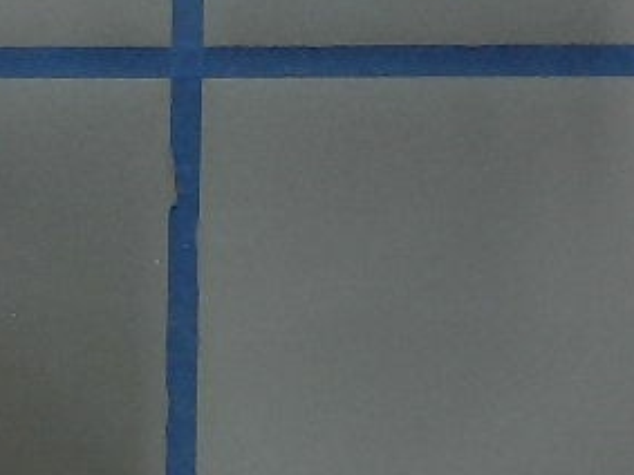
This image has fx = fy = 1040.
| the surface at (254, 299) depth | 33 cm |
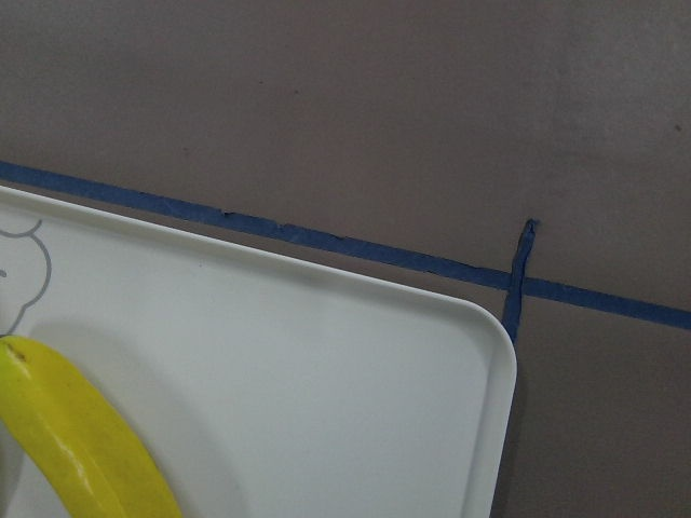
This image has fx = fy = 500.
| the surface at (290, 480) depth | 26 cm |
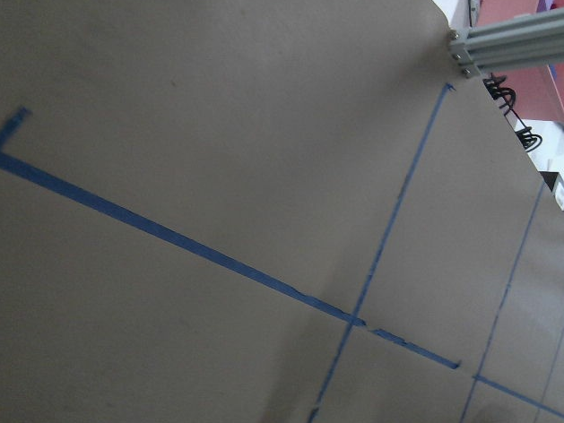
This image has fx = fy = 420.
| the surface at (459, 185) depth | 62 cm |
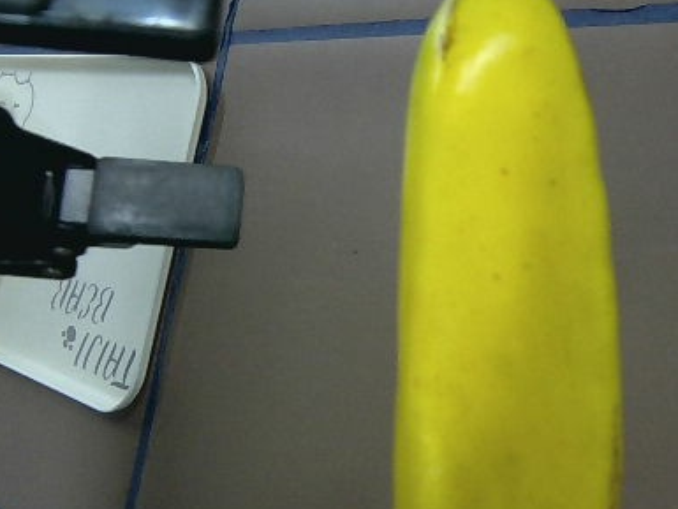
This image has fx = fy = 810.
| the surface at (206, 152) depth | 60 cm |
